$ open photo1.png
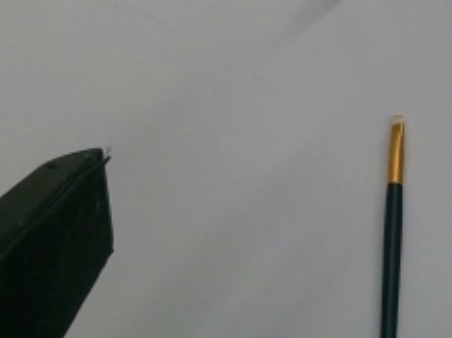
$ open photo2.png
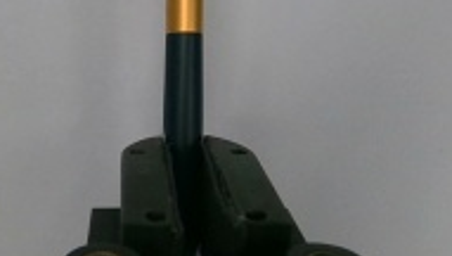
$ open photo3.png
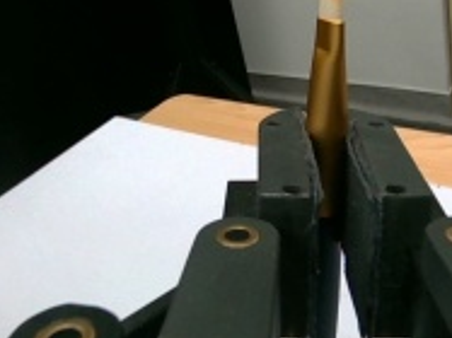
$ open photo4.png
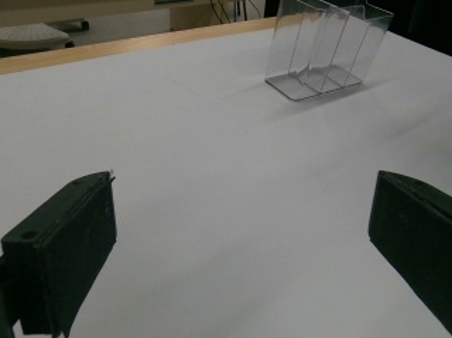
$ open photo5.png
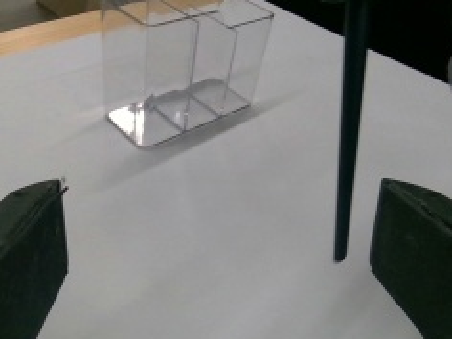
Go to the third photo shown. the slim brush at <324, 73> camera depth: 95 mm
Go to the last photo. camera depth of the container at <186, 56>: 292 mm
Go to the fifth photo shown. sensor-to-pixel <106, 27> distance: 287 mm
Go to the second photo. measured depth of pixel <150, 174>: 85 mm
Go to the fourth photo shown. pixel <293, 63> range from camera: 345 mm
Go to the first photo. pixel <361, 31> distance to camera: 265 mm
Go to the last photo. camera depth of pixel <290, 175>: 327 mm
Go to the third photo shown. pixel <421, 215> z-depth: 76 mm
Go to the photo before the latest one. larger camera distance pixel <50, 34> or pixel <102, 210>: pixel <50, 34>
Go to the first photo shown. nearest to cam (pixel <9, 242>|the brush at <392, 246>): pixel <9, 242>
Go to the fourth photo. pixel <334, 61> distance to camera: 348 mm
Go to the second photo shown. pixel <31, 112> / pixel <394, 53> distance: 93 mm
